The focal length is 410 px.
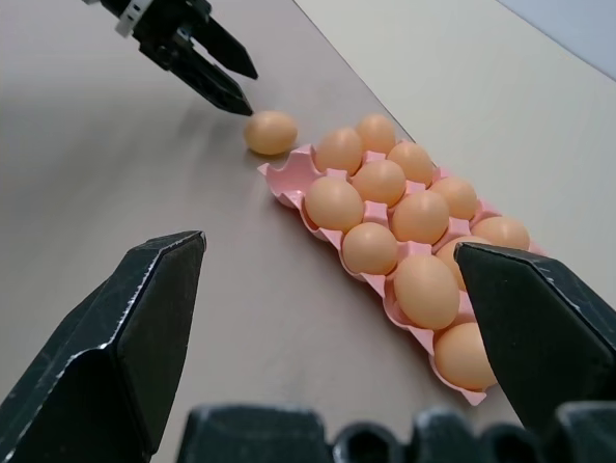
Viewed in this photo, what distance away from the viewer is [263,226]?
0.325 metres

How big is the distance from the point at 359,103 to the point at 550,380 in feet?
1.391

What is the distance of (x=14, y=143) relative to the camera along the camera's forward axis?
344 millimetres

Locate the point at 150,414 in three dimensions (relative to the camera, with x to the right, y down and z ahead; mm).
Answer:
(-26, 30, 66)

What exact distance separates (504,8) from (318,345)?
0.735 meters

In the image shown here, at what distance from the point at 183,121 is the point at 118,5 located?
0.110m

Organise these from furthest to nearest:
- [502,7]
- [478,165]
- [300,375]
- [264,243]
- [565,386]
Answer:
[502,7]
[478,165]
[264,243]
[300,375]
[565,386]

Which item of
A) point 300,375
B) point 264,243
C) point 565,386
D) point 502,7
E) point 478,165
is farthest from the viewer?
point 502,7

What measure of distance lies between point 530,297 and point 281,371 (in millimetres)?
200

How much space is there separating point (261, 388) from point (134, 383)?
7.69 inches

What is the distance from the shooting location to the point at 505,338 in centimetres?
8.2

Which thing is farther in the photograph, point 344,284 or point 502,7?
point 502,7

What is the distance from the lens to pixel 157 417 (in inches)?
2.72

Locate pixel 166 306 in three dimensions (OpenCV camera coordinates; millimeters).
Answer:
(-25, 14, 73)

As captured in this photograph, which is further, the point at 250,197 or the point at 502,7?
the point at 502,7

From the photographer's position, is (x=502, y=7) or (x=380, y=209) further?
(x=502, y=7)

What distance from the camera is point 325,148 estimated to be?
1.137 feet

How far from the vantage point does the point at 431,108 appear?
0.472 m

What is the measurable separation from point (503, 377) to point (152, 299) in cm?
6.9

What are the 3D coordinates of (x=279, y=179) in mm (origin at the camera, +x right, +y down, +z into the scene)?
(-24, -44, 343)

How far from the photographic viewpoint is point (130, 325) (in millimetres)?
60

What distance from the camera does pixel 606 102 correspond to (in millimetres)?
538

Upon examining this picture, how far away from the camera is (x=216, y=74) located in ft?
1.134
